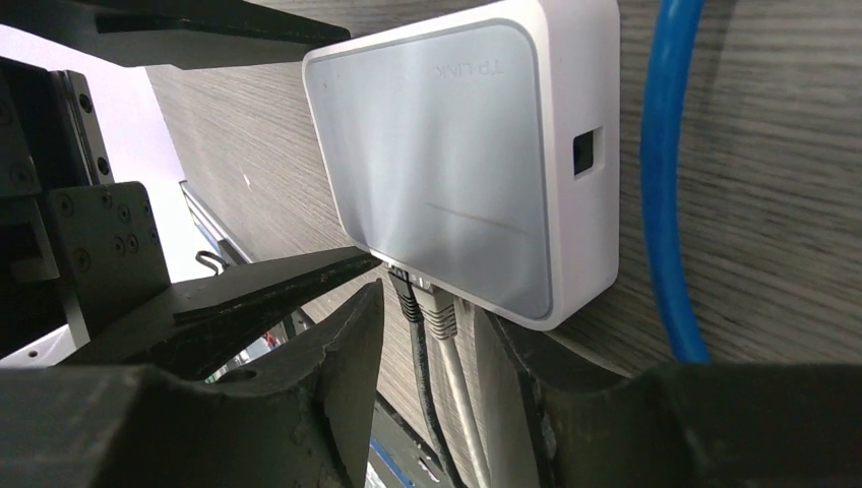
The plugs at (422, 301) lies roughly 1.3 cm from the fingertips.
